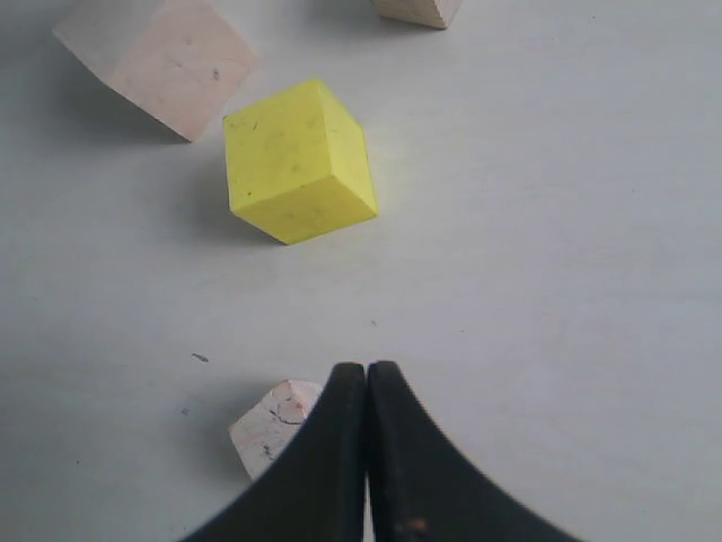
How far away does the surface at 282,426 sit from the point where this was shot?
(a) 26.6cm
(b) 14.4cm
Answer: (a)
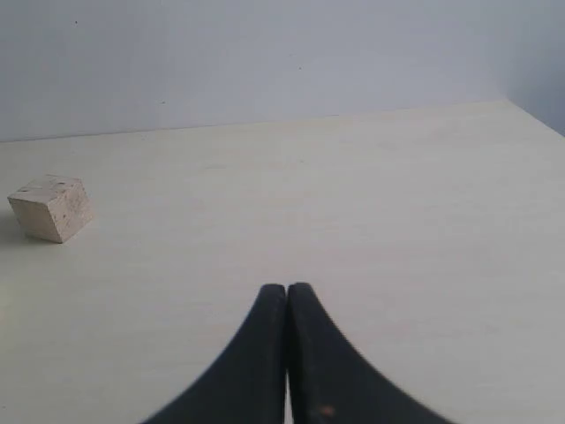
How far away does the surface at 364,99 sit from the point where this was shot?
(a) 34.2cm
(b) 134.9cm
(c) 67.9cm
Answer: (c)
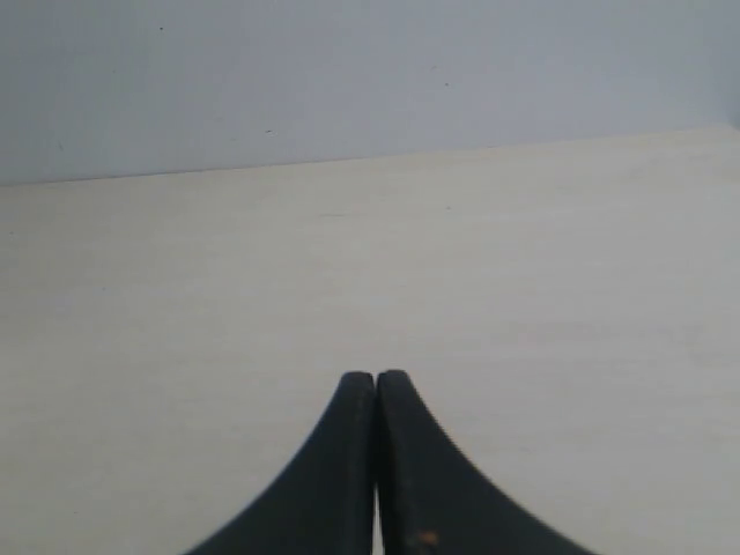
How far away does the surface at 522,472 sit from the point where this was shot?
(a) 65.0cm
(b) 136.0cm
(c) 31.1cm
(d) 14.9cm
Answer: (c)
